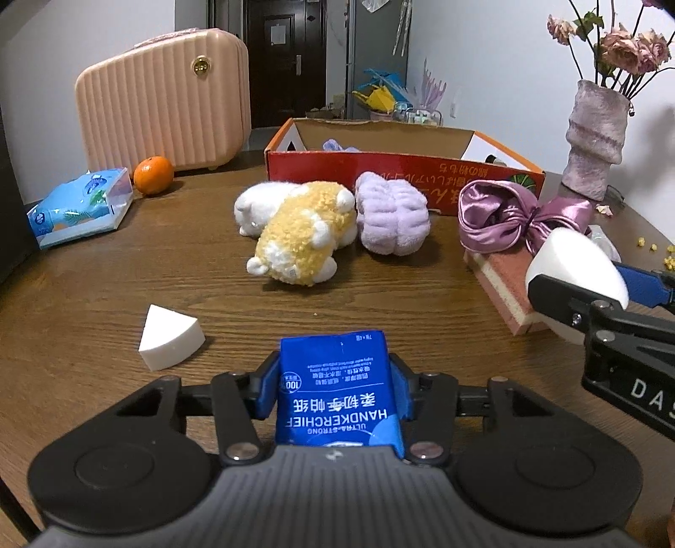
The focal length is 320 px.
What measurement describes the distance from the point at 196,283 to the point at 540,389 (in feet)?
0.894

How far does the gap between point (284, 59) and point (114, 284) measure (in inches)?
188.42

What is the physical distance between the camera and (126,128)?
15.50 inches

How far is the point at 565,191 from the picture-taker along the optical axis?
0.499 m

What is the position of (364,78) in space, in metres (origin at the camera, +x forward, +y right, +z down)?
(2.485, 0.265, -1.890)

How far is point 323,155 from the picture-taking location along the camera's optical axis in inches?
12.05

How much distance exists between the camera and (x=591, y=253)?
12.2cm

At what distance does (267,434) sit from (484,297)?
193 mm

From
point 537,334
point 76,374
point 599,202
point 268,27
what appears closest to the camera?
point 76,374

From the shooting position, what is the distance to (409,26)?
215.3 centimetres

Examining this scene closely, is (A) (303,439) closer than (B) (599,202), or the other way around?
(A) (303,439)

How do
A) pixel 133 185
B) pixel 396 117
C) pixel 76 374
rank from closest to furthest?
1. pixel 76 374
2. pixel 133 185
3. pixel 396 117

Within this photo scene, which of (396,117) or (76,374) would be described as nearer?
(76,374)

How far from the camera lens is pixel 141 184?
15.14 inches

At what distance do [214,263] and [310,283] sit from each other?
9.8cm

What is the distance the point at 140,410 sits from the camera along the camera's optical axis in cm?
7.5

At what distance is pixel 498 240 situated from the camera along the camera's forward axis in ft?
0.731

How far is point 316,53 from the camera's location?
3.690m

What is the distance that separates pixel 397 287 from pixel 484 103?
1510 millimetres

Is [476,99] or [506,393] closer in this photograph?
[506,393]

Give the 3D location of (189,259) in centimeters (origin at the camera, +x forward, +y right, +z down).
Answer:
(27.6, -13.8, -2.2)

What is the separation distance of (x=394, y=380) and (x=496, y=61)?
62.43 inches

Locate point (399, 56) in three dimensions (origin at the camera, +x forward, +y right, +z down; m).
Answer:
(2.371, 0.602, -2.127)
